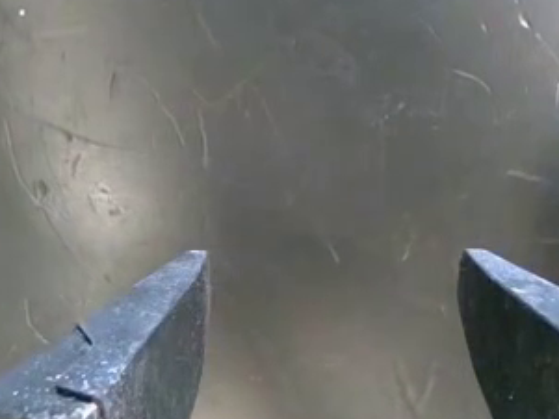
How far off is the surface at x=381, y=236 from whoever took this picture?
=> 239mm
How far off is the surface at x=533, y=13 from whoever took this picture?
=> 247mm
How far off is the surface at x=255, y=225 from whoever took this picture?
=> 236mm
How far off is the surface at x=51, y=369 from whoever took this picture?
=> 66mm
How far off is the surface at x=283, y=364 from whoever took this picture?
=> 234mm
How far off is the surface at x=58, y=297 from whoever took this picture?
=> 230mm
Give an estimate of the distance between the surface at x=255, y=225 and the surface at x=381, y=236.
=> 50mm
